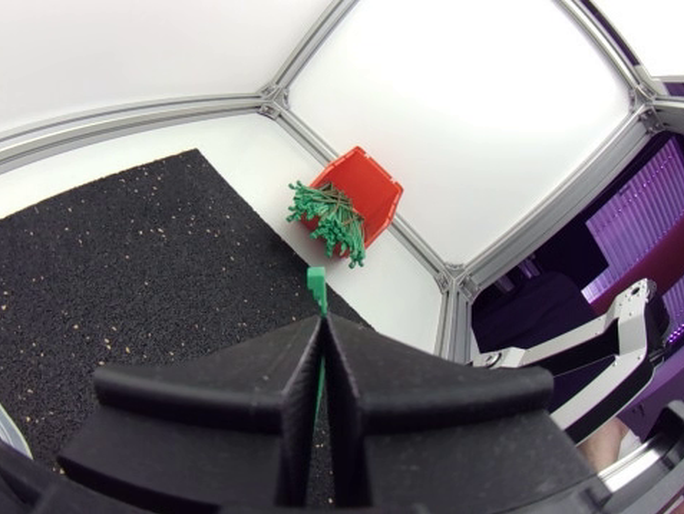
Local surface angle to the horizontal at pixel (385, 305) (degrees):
0
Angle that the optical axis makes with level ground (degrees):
32
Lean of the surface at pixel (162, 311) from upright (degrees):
90
